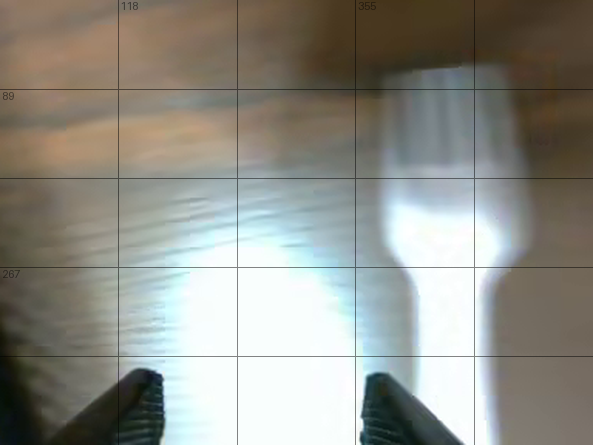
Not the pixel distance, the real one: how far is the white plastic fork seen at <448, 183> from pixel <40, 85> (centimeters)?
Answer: 12.0 cm or so.
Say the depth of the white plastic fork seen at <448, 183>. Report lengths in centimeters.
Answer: I'd say 13.9 cm.
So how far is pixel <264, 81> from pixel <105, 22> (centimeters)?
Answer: I get 4.7 cm.
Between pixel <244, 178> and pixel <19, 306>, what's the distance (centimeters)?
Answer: Best guess: 9.4 cm.
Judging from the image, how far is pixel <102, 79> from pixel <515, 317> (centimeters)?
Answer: Looks like 13.7 cm.
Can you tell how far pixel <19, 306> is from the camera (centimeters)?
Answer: The depth is 16.7 cm.
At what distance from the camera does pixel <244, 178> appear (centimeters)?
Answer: The depth is 14.5 cm.
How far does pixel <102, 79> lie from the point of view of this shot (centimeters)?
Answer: Approximately 14.0 cm.
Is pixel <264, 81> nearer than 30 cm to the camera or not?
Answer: yes
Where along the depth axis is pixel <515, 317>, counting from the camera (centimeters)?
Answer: I'd estimate 14.9 cm.
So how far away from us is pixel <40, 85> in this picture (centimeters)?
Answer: Somewhere near 14.2 cm.
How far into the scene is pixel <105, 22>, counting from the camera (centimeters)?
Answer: The depth is 13.5 cm.
